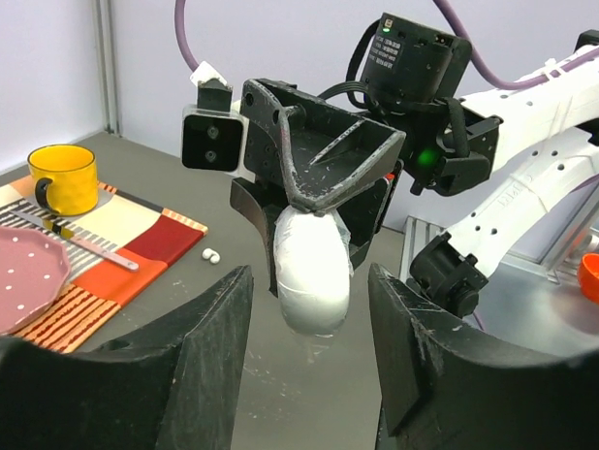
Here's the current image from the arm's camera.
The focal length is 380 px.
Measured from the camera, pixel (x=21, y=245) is 522 millimeters away.
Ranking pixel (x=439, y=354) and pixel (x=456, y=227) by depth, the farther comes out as pixel (x=456, y=227).
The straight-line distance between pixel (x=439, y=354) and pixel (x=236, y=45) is 777 millimeters.
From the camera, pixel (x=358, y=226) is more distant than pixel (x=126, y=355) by 156 millimeters.
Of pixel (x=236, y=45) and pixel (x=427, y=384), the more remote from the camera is pixel (x=236, y=45).
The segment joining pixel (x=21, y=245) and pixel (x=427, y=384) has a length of 607 millimeters.
